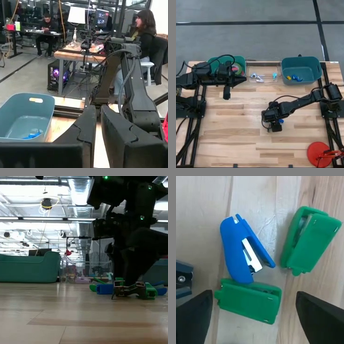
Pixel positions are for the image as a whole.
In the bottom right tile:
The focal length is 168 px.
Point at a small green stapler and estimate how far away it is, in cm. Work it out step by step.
Position in the image: (249, 300)
Edges: (220, 288), (279, 307)
Apparent span = √((279 − 220)² + (307 − 288)²) = 62 px
Real span ≈ 3.5 cm
Depth = focal length × real span ÷ apparent span = 168 × 3.5 ÷ 62 = 9.5 cm
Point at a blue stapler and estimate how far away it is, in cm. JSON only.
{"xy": [244, 250], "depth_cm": 9.7}
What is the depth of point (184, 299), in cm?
11.2
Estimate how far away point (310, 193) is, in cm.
10.9
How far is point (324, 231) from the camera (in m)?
0.088
